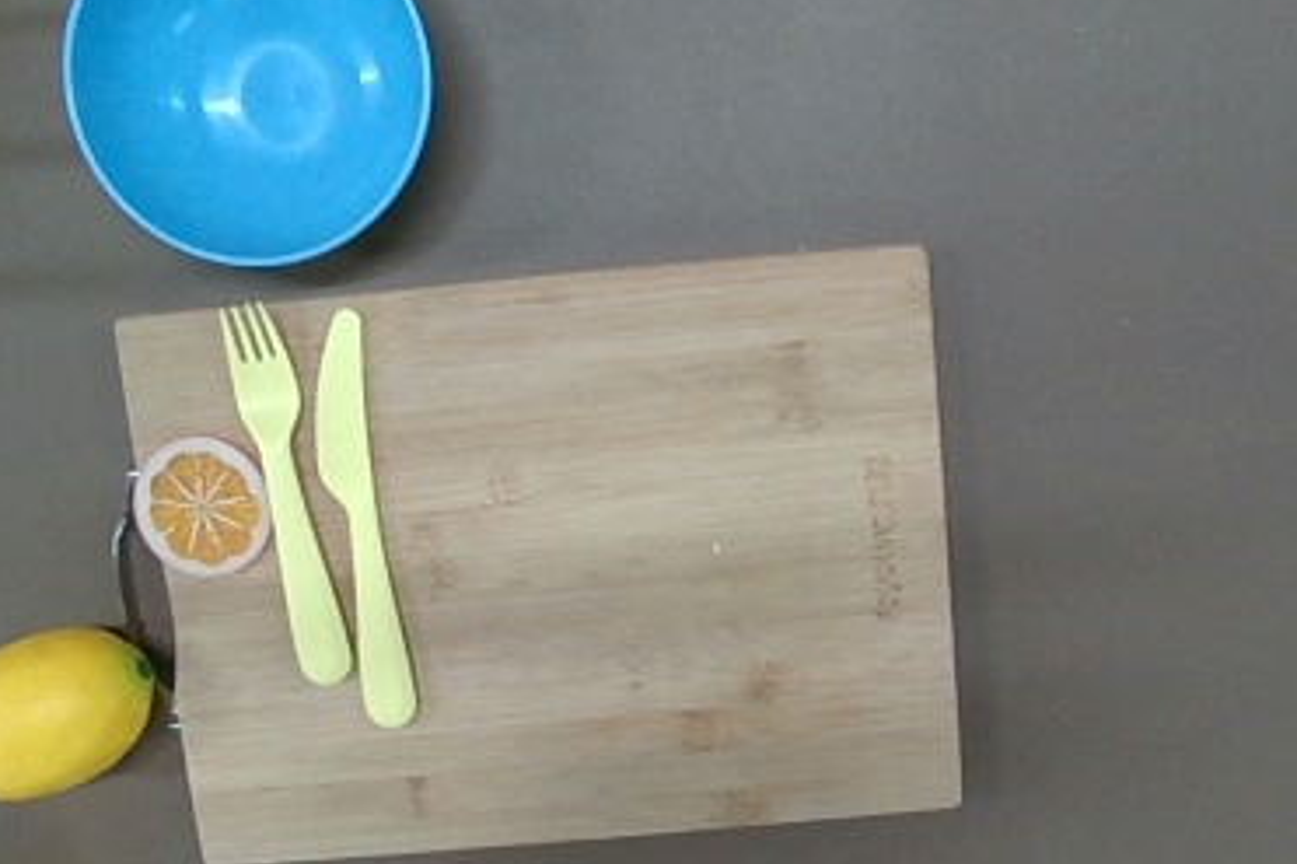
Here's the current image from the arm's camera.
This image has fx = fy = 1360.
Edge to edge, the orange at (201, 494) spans 56 mm.
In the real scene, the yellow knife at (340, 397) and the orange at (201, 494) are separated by 72 mm, point to point.
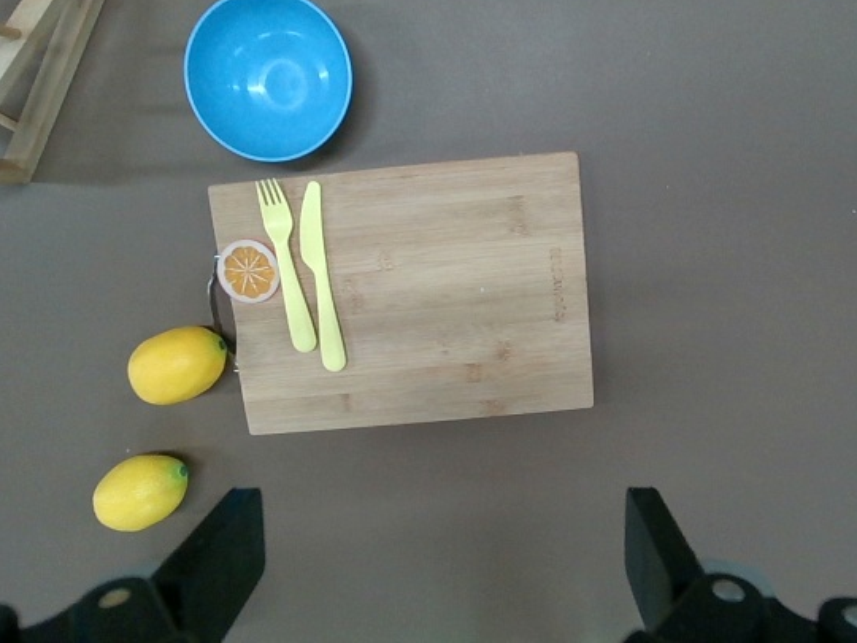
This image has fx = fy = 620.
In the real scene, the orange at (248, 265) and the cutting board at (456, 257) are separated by 188 mm, point to point.
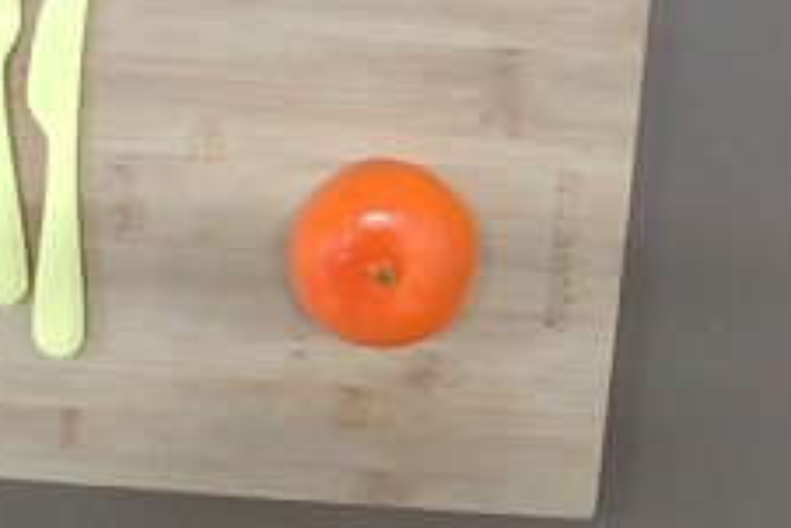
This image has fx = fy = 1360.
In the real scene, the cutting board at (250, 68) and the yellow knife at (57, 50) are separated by 79 mm, point to point.
